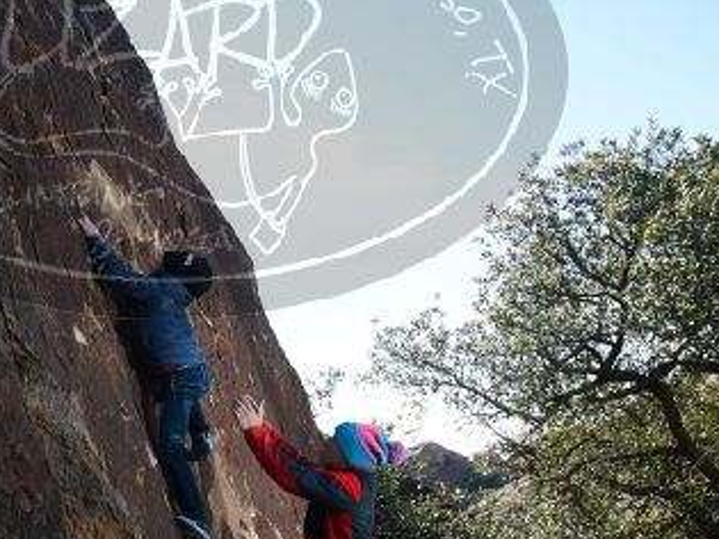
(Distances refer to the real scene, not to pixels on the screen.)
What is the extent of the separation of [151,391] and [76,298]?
92 centimetres

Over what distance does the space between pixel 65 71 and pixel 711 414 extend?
456 inches

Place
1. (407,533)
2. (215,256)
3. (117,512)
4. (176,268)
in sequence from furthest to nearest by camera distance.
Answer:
(407,533) → (215,256) → (176,268) → (117,512)

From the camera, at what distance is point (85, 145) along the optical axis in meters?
8.48

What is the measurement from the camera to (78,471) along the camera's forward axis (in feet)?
20.5

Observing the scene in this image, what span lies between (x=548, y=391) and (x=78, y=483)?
1103 cm

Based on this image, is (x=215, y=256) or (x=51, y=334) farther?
(x=215, y=256)

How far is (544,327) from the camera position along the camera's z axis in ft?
54.2

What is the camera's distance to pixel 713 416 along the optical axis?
17.4 m

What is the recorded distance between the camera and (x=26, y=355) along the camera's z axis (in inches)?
240

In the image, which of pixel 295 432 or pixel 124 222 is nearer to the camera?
pixel 124 222

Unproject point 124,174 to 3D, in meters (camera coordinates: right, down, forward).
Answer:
(-1.74, -0.70, 9.11)

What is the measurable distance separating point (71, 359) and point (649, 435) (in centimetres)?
1204

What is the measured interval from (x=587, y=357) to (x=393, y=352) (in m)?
2.92

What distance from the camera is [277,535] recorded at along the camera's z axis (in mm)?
9463

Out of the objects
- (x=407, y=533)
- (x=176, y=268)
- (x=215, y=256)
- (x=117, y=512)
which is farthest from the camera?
(x=407, y=533)

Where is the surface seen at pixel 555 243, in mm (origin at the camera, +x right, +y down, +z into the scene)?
(2541, -336, 17080)

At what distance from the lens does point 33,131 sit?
767cm

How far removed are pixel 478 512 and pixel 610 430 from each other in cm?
209

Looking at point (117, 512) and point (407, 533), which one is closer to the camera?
point (117, 512)

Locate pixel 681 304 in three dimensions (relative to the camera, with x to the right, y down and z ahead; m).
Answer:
(3.68, 0.43, 15.24)

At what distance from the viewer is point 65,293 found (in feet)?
23.2

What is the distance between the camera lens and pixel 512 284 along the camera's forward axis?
17.1 meters
